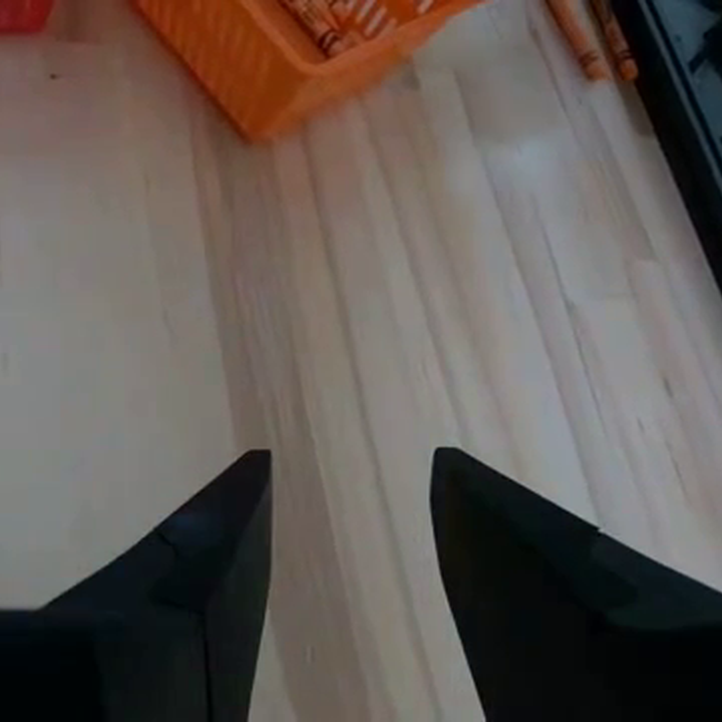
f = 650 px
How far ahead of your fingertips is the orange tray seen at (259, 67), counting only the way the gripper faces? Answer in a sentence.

The axial distance from the jaws to the orange tray seen at (259, 67) is 151 mm.

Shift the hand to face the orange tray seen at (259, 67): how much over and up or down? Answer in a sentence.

Along its own axes, the gripper should go toward the orange tray seen at (259, 67) by 23 mm left and 74 mm up.

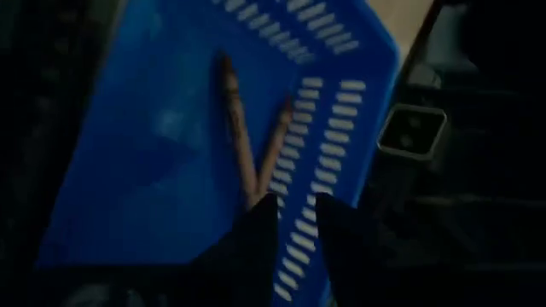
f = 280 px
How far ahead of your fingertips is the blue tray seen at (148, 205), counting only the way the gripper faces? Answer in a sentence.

The axial distance from the jaws to the blue tray seen at (148, 205) is 13 mm.

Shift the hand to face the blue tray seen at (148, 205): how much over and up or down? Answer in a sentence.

Along its own axes, the gripper should go toward the blue tray seen at (148, 205) by 67 mm left and 8 mm down.

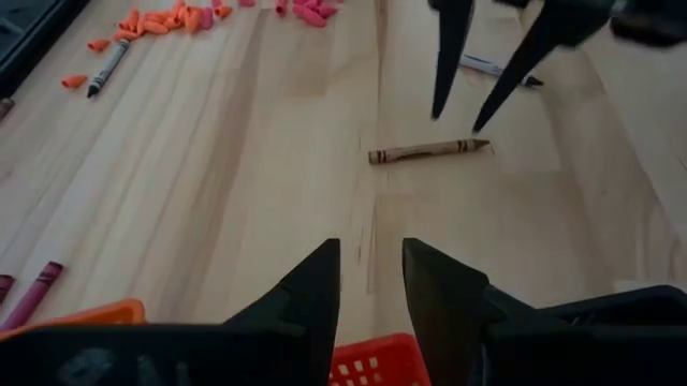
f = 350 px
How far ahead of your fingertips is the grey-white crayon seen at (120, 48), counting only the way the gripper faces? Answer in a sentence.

The axial distance from the jaws to the grey-white crayon seen at (120, 48) is 320 mm.

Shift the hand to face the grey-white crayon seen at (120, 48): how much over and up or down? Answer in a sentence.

Along its own axes, the gripper should go toward the grey-white crayon seen at (120, 48) by 263 mm left and 79 mm up.

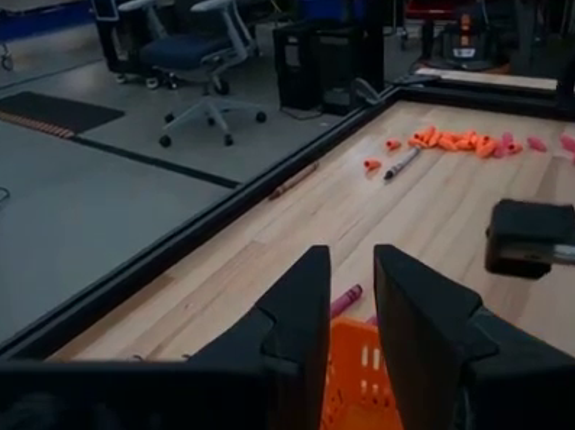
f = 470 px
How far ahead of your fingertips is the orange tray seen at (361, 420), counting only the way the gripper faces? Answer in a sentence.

The axial distance from the jaws to the orange tray seen at (361, 420) is 111 mm.

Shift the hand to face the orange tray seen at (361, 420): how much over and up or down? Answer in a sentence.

Along its own axes, the gripper should go toward the orange tray seen at (361, 420) by 15 mm right and 163 mm down.

